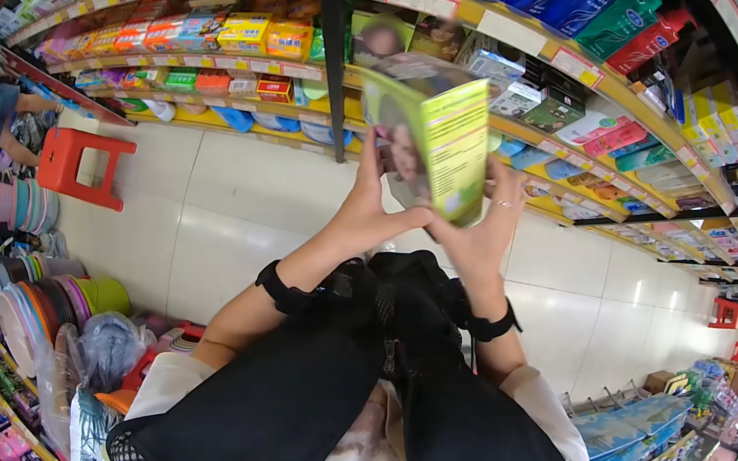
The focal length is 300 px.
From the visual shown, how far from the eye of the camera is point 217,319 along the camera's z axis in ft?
0.976

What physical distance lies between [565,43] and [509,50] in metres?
0.111

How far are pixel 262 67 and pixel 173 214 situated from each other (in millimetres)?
1009

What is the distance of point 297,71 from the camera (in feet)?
1.805

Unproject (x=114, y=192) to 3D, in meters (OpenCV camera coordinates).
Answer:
(-1.307, -0.184, 1.124)

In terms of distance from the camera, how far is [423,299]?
1.440ft

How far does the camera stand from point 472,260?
0.267 metres

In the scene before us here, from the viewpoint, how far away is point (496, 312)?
0.284 metres

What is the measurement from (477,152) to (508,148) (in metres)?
0.605

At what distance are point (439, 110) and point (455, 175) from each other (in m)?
0.072

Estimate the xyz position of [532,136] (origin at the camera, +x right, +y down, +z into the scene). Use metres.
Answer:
(0.370, -0.208, 0.583)

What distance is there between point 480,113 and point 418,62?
0.070 meters

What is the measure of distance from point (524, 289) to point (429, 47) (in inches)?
49.74

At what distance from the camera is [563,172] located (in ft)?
2.465

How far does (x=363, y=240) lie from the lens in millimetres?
264

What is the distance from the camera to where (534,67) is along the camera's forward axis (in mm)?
456

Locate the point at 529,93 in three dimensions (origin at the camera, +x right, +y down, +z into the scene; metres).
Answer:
(0.296, -0.249, 0.454)

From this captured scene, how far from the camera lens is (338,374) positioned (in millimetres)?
284
